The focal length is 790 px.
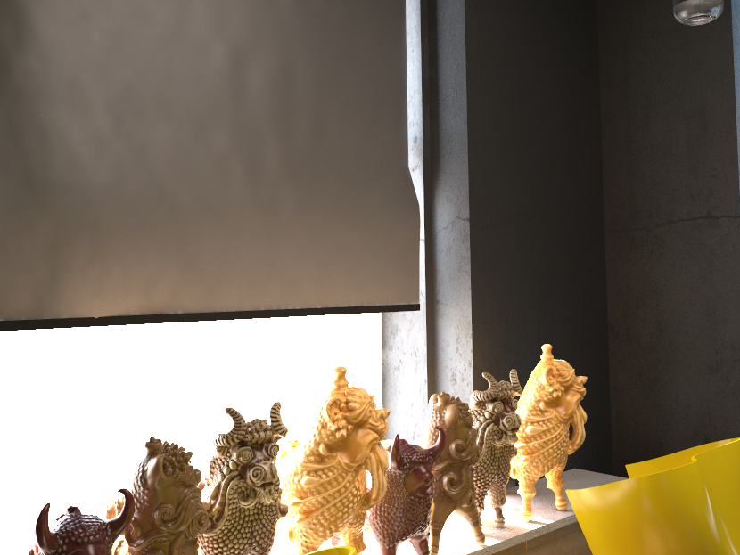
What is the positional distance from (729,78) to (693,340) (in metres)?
1.24

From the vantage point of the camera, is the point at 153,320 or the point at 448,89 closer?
the point at 153,320

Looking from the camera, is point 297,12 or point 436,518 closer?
point 436,518

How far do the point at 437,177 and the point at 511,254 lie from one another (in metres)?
0.48

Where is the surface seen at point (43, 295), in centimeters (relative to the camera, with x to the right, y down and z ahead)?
(-98, 5, 234)

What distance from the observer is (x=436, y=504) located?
2.64 m

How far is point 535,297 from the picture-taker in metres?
3.71

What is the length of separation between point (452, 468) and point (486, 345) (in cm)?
91

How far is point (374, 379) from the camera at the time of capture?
3679mm

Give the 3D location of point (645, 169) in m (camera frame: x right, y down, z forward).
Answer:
(1.38, -0.54, 3.99)

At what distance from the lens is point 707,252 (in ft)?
12.4

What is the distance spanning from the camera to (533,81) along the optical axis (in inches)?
147

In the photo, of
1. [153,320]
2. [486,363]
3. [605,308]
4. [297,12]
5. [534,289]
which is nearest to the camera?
[153,320]

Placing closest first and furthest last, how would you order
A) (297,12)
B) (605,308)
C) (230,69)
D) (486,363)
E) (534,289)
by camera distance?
(230,69)
(297,12)
(486,363)
(534,289)
(605,308)

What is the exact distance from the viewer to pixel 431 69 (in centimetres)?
353

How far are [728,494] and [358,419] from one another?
126 cm

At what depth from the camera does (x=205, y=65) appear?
8.97 ft

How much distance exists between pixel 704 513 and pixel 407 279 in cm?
151

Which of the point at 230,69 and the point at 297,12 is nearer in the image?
the point at 230,69

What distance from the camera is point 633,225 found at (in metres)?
4.04

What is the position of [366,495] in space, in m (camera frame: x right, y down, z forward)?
(-0.01, 0.63, 2.33)

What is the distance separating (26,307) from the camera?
2.31 meters

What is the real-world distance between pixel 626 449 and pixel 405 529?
2024 mm
